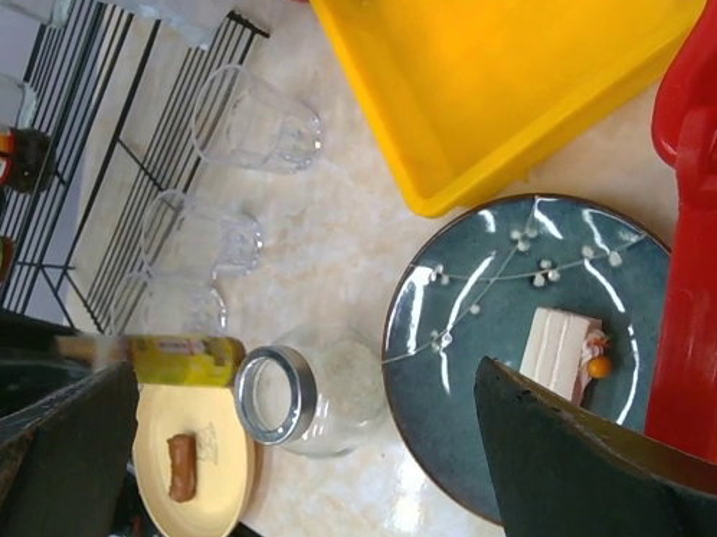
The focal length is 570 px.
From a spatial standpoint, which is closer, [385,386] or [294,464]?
[385,386]

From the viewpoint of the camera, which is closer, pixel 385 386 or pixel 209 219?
pixel 385 386

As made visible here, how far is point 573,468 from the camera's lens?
3.72 inches

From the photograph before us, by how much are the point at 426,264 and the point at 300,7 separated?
30.8cm

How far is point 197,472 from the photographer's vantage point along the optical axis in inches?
22.86

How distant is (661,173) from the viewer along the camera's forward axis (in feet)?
1.14

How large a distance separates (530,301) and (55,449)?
0.33m

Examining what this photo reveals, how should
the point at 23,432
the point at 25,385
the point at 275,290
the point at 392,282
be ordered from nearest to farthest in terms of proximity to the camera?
the point at 23,432, the point at 25,385, the point at 392,282, the point at 275,290

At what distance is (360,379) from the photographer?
420 millimetres

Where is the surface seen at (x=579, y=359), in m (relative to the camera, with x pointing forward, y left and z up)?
(0.331, -0.127, -0.053)

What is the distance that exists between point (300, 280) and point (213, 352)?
0.358 feet

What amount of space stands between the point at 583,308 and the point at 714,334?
0.24 m

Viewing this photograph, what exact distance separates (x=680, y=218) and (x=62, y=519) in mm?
141

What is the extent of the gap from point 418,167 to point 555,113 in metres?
0.10

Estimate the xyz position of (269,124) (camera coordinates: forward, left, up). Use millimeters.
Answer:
(551, 87, 139)

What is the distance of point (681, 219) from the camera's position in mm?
128

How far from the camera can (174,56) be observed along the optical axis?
0.68m

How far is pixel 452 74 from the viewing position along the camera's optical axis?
44.2 centimetres

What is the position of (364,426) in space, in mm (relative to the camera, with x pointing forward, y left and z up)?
(421, -5, -119)

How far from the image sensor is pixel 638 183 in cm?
35.6

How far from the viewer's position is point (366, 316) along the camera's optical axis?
18.57 inches

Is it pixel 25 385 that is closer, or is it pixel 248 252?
pixel 25 385

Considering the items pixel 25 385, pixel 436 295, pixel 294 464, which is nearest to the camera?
pixel 25 385
